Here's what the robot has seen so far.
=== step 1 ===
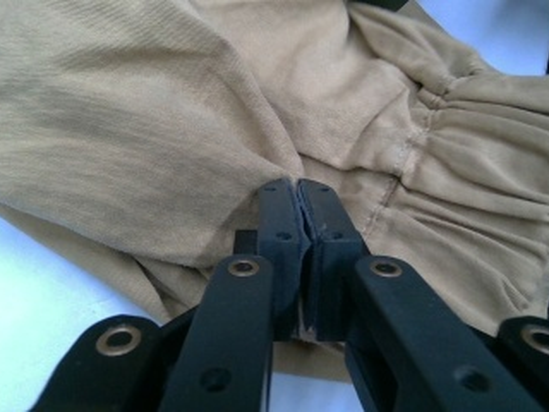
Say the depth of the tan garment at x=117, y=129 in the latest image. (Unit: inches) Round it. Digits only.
4
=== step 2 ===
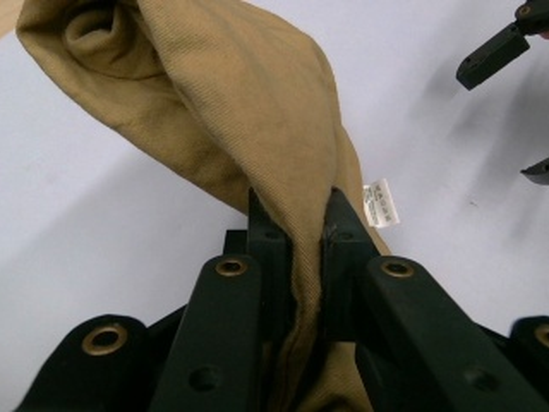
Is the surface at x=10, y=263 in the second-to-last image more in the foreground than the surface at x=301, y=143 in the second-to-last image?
Yes
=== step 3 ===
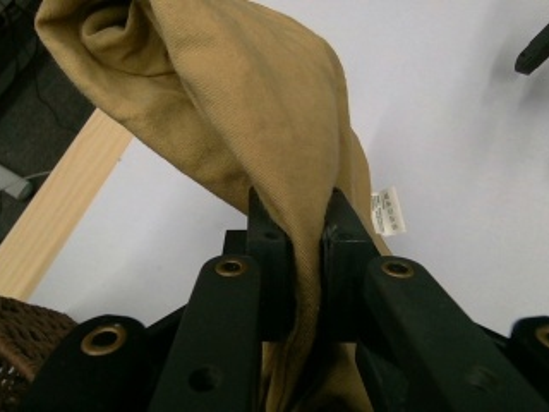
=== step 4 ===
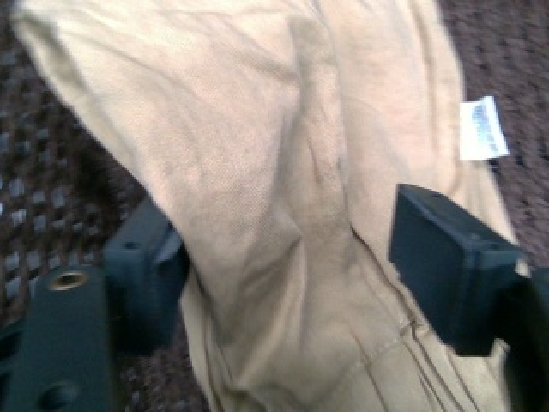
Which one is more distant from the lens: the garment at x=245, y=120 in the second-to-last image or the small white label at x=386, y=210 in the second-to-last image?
small white label
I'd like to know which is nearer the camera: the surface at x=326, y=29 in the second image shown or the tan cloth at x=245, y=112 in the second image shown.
tan cloth at x=245, y=112 in the second image shown
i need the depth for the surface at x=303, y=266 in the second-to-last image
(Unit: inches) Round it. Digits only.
3
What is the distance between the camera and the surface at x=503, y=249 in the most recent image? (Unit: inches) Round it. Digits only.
3
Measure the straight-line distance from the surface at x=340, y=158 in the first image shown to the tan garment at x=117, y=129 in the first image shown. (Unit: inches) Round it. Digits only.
3
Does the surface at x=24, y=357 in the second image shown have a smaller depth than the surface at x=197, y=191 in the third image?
Yes
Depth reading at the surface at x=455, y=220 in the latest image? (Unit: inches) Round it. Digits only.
3
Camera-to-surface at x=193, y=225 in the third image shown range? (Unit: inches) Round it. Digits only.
13
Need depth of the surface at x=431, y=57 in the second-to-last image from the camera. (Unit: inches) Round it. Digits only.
14
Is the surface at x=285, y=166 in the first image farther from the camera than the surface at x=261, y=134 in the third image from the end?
Yes
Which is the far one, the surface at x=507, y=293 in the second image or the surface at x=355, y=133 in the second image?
surface at x=355, y=133 in the second image
